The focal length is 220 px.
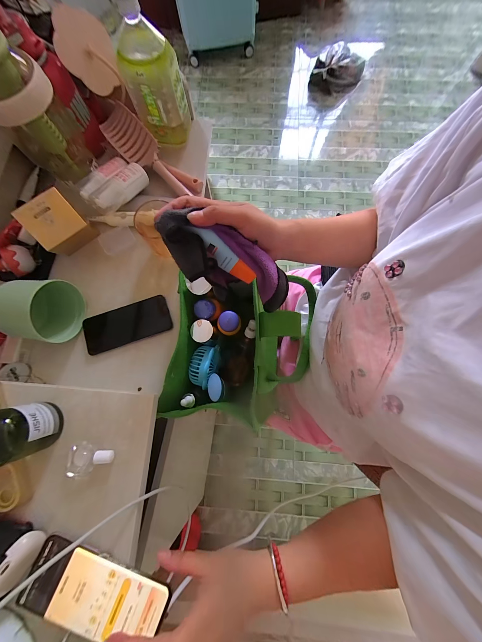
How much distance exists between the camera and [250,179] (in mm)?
1229

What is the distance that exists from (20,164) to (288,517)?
135.5 centimetres

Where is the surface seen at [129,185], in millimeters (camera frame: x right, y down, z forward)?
(-219, -268, 435)

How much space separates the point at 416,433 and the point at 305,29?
2514mm

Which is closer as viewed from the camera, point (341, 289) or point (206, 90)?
point (341, 289)

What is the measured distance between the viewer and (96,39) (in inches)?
17.06

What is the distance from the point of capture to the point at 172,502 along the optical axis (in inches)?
33.69

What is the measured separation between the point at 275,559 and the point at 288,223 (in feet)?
1.31

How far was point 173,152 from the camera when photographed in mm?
506

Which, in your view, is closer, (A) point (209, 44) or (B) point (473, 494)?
(B) point (473, 494)

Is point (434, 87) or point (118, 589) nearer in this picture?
point (118, 589)

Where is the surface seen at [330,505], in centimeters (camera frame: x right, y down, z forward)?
(36.0, 74.7, 89.3)

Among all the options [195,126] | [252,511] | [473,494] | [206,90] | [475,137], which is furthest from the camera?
[206,90]

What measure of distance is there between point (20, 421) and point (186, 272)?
0.25 meters

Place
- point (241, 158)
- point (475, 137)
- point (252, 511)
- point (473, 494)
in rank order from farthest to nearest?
point (241, 158) → point (252, 511) → point (475, 137) → point (473, 494)

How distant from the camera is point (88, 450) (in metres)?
0.28

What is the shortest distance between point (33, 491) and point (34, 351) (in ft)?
0.80

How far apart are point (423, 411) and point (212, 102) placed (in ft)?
6.22

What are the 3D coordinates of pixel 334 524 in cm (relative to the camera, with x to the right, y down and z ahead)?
(12.6, 27.3, 29.6)

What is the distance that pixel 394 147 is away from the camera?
1.30 metres

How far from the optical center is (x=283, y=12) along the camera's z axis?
5.288 ft

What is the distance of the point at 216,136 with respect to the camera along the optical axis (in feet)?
4.25

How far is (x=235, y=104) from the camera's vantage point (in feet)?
4.49
